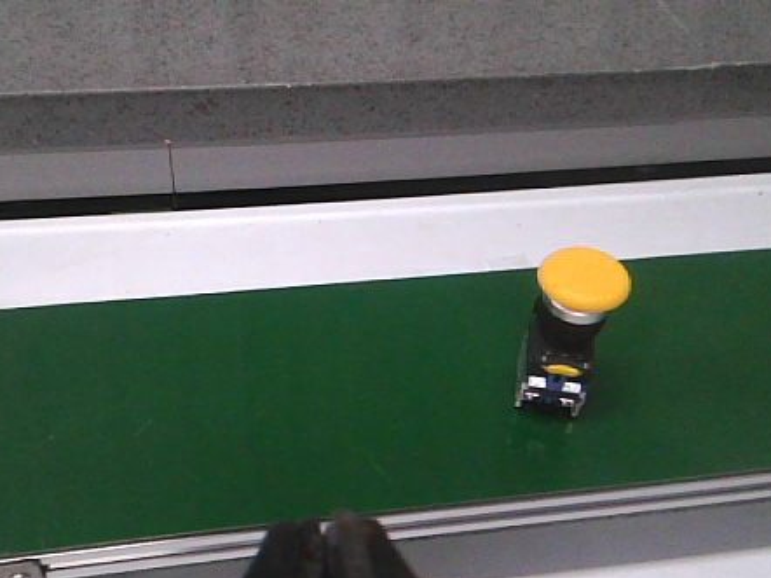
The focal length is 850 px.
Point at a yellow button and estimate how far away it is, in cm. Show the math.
Pixel: (578, 278)
Edges: (538, 279), (628, 279)
Span in the image = 628 - 538 = 90 px
Physical span ≈ 3.7 cm
Distance from the camera = focal length × physical span / span in the image = 850 × 3.7 / 90 = 34.9 cm
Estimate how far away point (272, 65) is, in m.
0.554
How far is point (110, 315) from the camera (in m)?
0.437
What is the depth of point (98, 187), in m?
0.594
